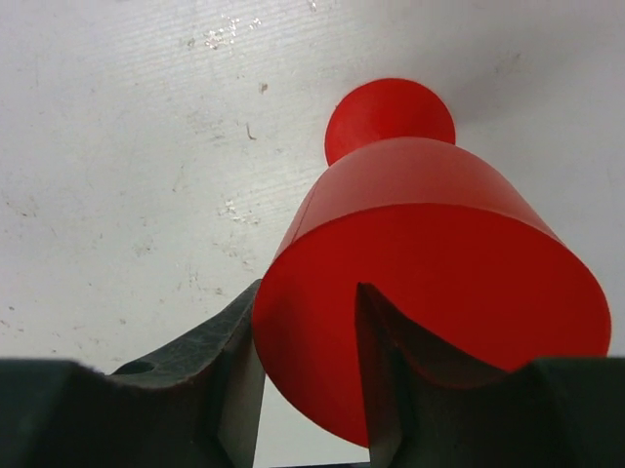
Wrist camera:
Q1. Need the closer of the point at (x=368, y=217) and the point at (x=610, y=148) to the camera.
A1. point at (x=368, y=217)

Q2. Distance to the point at (x=521, y=36) exceeds distance to the point at (x=442, y=268) by how much, in mm?
A2. 117

Q3. Which of these two is further from the camera: the point at (x=540, y=106), the point at (x=51, y=262)?
A3. point at (x=51, y=262)

Q4. Compute the norm of the vector from the point at (x=368, y=217) to the point at (x=227, y=169). In mm, please.
A4. 189

Q5. Has the point at (x=227, y=169) got more than 640 mm of space between it and the camera? Answer yes or no.
A5. no

Q6. Based on this photo, what's the distance between the point at (x=442, y=268) and the point at (x=610, y=148), in mm?
A6. 204

